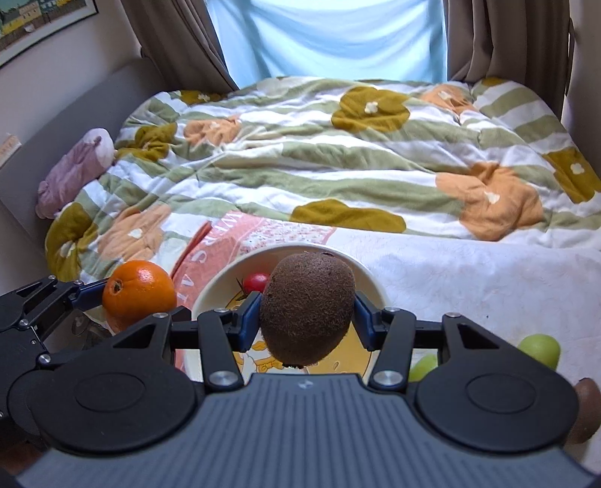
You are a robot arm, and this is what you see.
For this photo, is the kiwi at (307, 300) or the blue cloth closer to the camera? kiwi
Planning a pinch grasp on the kiwi at (307, 300): how wide is it (millimeters)? Roughly is fine. 41
I want to know how far the white bowl at (222, 288) is from the blue cloth at (349, 39). Use millimeters. Roughly is fine. 1331
